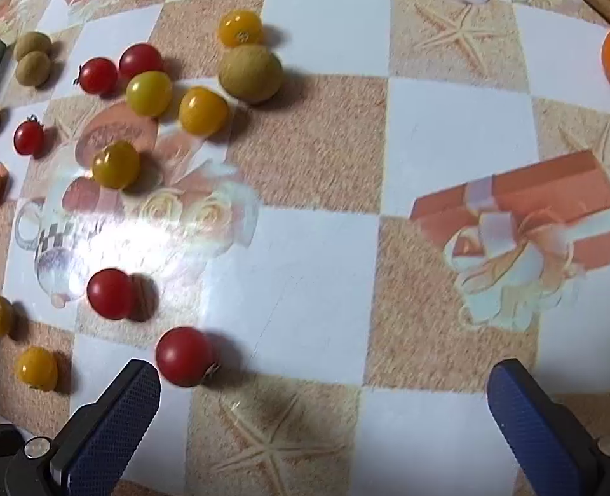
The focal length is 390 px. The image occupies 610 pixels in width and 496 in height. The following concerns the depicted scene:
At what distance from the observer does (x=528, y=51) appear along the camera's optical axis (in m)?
0.148

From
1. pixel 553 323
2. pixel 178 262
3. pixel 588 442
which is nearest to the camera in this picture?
pixel 588 442

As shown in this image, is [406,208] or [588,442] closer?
[588,442]

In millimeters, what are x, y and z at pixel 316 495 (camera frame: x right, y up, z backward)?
(3, -94, -127)

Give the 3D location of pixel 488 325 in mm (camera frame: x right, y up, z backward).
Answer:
(67, -28, -130)

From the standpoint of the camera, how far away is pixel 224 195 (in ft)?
0.513

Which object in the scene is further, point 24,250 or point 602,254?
point 24,250

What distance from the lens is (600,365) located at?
0.118 metres

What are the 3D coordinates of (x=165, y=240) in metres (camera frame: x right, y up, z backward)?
(-0.059, 0.003, -0.157)

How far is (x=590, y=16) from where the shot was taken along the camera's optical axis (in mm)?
146

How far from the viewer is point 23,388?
157 millimetres

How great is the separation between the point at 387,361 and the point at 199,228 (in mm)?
90

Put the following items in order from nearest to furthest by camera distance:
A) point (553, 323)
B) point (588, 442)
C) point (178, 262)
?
point (588, 442) < point (553, 323) < point (178, 262)

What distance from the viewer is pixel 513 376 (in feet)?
0.303

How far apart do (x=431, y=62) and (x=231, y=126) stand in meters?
0.094

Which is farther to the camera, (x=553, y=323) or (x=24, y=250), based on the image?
(x=24, y=250)

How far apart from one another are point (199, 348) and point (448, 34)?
0.173m

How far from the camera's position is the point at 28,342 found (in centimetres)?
16.2

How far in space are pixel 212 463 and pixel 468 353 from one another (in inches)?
4.24

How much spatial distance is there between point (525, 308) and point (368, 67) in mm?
120

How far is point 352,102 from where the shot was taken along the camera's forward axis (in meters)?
0.156

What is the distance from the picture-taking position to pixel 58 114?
7.34 inches

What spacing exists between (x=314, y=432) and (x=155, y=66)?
0.176 metres
